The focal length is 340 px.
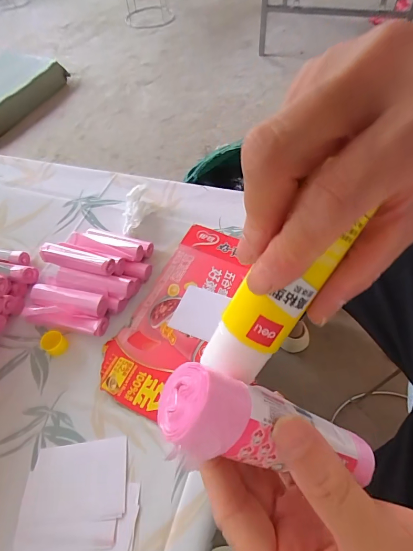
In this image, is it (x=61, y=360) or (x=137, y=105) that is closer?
(x=61, y=360)

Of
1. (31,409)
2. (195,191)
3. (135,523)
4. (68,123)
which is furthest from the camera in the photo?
(68,123)

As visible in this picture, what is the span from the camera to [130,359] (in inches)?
18.76

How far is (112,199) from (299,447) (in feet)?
2.022

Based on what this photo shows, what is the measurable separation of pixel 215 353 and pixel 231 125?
157.8cm

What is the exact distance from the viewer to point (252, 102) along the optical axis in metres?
1.569

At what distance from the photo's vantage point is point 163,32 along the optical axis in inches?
83.42

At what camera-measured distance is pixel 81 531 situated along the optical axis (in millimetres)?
368

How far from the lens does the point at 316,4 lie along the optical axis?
1.616m

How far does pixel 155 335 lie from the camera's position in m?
0.497

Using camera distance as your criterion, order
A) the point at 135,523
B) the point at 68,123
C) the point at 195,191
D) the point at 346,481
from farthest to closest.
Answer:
the point at 68,123 → the point at 195,191 → the point at 135,523 → the point at 346,481

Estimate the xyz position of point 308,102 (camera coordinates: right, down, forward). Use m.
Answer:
(0.030, -0.051, 0.100)

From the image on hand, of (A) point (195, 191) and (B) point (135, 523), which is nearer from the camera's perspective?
(B) point (135, 523)

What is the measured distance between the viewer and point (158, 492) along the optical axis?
38.9 centimetres

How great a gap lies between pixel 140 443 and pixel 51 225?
42.9 centimetres

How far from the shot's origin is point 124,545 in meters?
0.360

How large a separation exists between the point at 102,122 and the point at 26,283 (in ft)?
4.375

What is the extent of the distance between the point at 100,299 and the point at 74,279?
5.6 centimetres

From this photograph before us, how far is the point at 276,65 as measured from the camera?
1780 millimetres

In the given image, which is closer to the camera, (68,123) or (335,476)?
(335,476)

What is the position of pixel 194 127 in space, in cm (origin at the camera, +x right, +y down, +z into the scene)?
(-5.8, -69.3, 158.0)

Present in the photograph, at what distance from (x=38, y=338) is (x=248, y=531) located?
0.455 m

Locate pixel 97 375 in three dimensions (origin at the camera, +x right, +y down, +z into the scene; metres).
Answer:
(-0.151, 0.139, 0.469)
